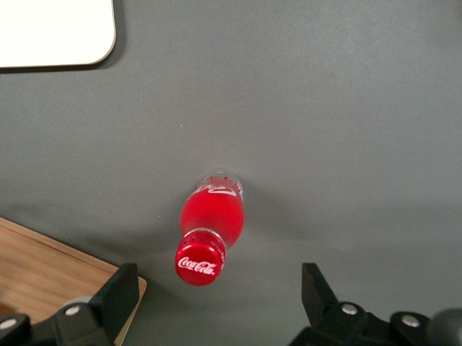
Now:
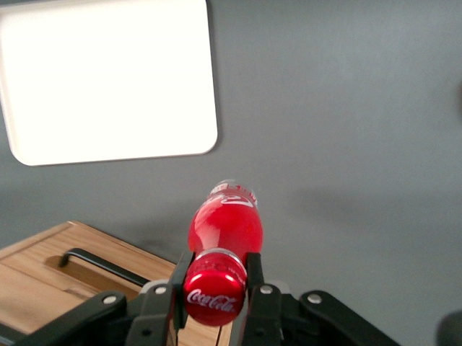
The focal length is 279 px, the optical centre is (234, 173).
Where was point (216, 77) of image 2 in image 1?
out of view
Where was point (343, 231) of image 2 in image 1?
[307, 188]
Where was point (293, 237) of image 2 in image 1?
hidden
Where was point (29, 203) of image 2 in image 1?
out of view
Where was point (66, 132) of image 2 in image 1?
out of view
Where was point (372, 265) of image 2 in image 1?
[348, 239]
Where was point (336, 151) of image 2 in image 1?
[298, 66]
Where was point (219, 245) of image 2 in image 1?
moved
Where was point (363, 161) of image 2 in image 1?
[337, 83]
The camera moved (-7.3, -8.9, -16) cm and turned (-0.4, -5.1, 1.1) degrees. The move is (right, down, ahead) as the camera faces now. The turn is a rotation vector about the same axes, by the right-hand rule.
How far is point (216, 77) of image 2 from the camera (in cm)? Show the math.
Match in image 1: out of view, so can't triangulate
Depth by eye ≈ 46.0 cm
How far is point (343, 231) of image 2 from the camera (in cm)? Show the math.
Match in image 1: (307, 188)
Lens distortion: small
Corrected for the turn = (307, 188) rotated by (0.4, 5.1, -1.1) degrees = (334, 185)
Disparity in y = 185 - 231 = -46 px
Pixels from centre = 185 - 173 = 12 px
Depth = (focal length * move down - pixels from centre * move ahead) / disparity = (279 * (-8.9) - 12 * (-16)) / (-46) = (-2483.1 - (-192)) / (-46) = -2291.1 / (-46) = 49.8 cm
